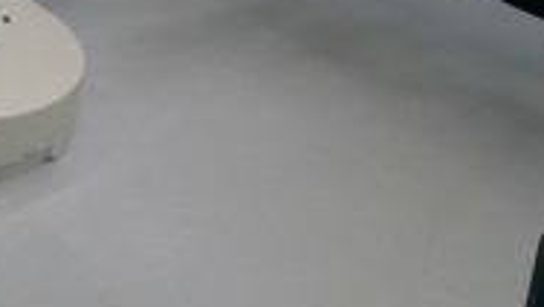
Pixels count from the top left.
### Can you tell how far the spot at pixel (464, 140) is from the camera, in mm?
356 mm

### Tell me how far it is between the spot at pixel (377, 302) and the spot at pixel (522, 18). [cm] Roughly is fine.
43 cm

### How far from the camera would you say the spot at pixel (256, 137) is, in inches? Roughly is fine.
11 in

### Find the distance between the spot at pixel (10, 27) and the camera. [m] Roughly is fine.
0.23 m

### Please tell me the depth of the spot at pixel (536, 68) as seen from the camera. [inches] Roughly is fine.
19 in

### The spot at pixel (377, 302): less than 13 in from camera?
yep

